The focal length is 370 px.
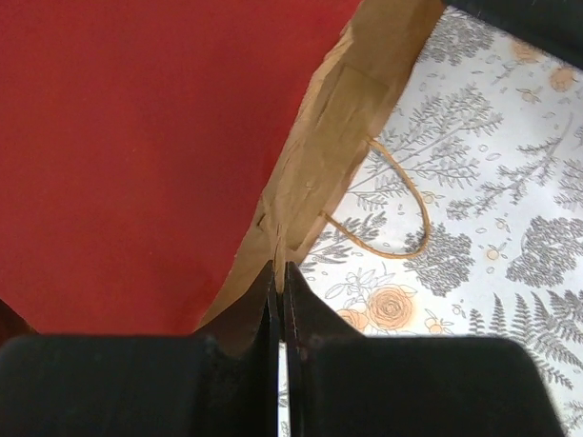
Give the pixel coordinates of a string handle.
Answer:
(408, 220)

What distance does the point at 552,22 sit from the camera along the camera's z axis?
119mm

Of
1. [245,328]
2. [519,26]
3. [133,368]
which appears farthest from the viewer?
[519,26]

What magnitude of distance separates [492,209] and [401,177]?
81 mm

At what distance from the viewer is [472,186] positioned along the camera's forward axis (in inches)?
12.35

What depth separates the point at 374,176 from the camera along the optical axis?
320 mm

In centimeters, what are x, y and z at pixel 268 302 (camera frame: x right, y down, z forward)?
(-0.6, 2.3, 10.2)

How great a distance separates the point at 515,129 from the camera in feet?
1.016

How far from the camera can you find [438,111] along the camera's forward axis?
0.314m

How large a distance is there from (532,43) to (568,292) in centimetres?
27.1

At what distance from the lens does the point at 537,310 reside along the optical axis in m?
0.312

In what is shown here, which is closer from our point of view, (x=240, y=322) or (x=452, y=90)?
(x=240, y=322)

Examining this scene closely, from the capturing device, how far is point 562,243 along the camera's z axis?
0.309m

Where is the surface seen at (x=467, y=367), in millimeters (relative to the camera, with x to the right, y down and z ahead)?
(16, 13, 33)

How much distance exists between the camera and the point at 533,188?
310 mm

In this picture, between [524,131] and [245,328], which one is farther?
[524,131]

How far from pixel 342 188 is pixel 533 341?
209 mm

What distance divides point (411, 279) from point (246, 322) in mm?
262
